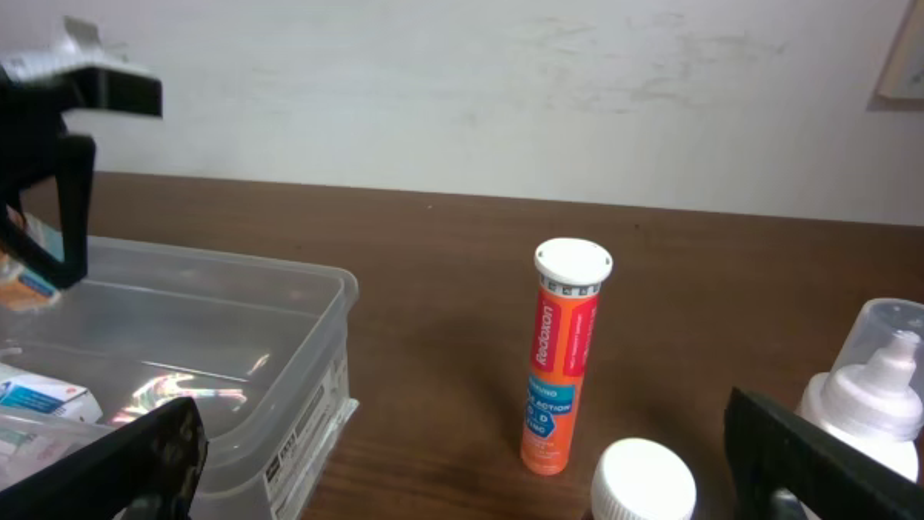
Query: Would the container located at (574,263) remain out ahead of the end effector after it moves 0.06 m forward? Answer yes or no.
Result: Yes
Query: pointing at the white cap located at (641,480): required horizontal and vertical move
Give it in m. Round it.
Result: 0.06 m to the right / 0.06 m down
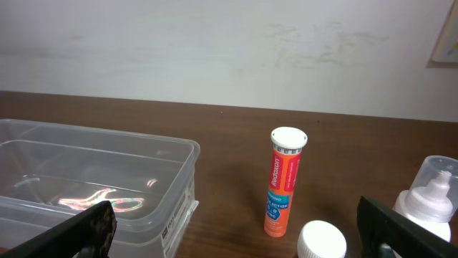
Query: Would the container located at (288,138) remain out ahead of the end effector after it moves 0.063 m forward? Answer yes or no.
Result: Yes
Query: pointing at the white cap located at (322,243): required horizontal and vertical move
Give it in m. Round it.
Result: 0.06 m to the right / 0.06 m down
